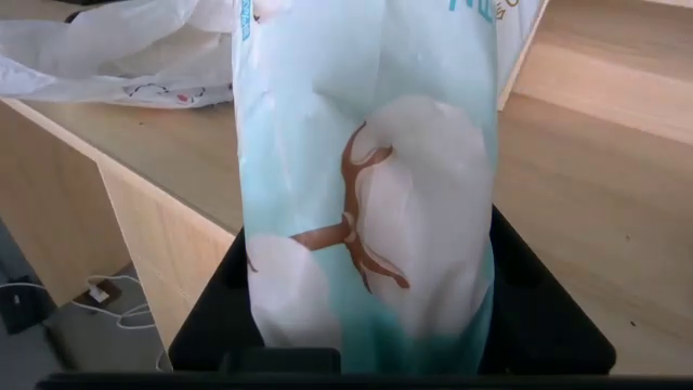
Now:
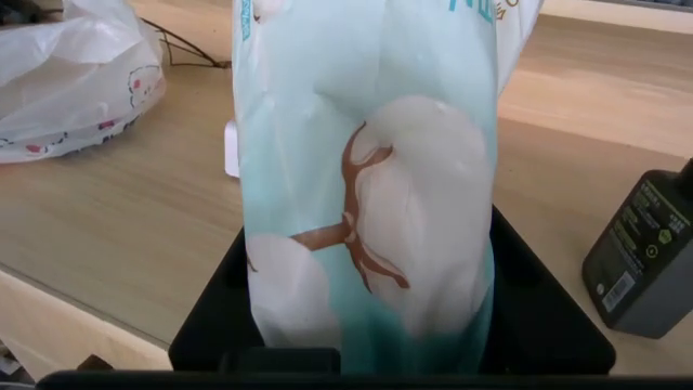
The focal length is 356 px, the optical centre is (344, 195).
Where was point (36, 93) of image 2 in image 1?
[173, 54]
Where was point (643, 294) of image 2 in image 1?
out of view
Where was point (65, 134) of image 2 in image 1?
[203, 89]
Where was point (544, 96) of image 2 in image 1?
[660, 104]
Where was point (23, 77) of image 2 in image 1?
[163, 39]
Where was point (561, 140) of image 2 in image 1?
[675, 152]
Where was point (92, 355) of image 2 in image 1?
hidden
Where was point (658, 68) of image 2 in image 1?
out of view
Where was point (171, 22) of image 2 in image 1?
hidden
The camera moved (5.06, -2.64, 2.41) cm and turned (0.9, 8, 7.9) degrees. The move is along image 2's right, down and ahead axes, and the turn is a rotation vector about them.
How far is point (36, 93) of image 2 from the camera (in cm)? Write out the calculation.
Match in image 1: (173, 54)
Lens distortion: small
With the camera's turn undone = (173, 54) rotated by (-0.9, -8, -7.9) degrees = (89, 79)
Shift in x = 89 - 36 = 53 px
Pixels from centre = 89 - 344 = -255 px
Depth = (focal length × move right - pixels from centre × move ahead) / shift = (356 × 5.06 - (-255) × 2.41) / 53 = (1801.36 - (-614.55)) / 53 = 2415.91 / 53 = 45.6 cm
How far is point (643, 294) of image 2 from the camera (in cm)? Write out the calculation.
Match in image 1: out of view, so can't triangulate
Estimated depth ≈ 22.2 cm
